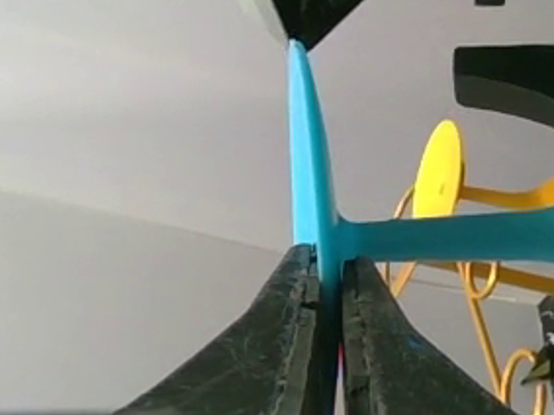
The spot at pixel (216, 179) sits 0.861 metres from the camera.
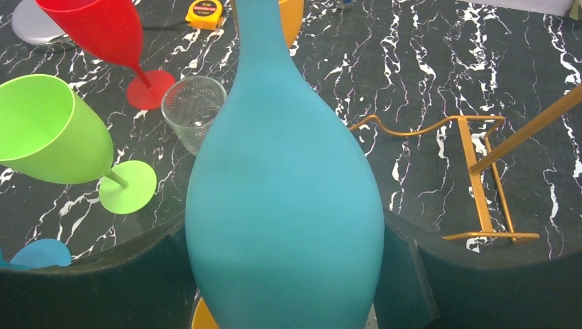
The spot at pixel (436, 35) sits 0.491 metres from the camera.
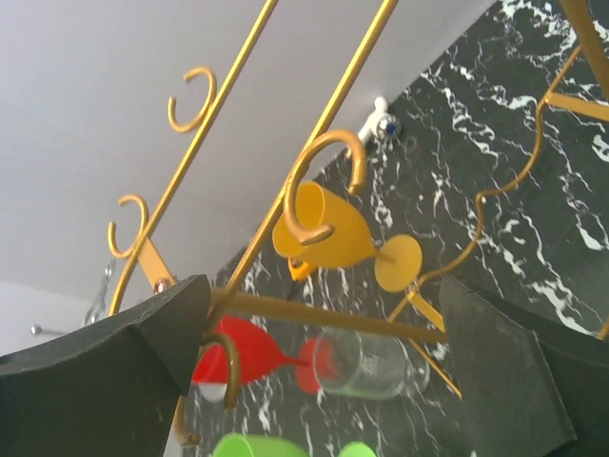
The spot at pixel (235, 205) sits 0.777 metres from the camera.
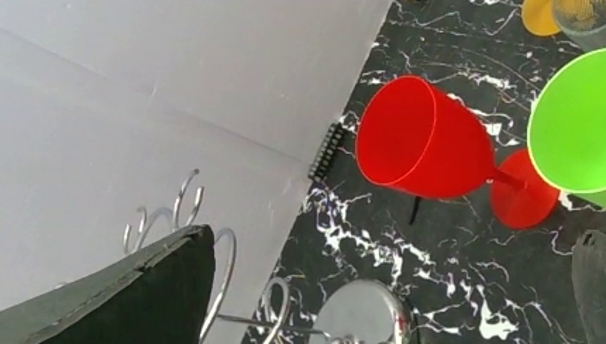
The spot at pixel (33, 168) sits 0.654 metres from the camera.
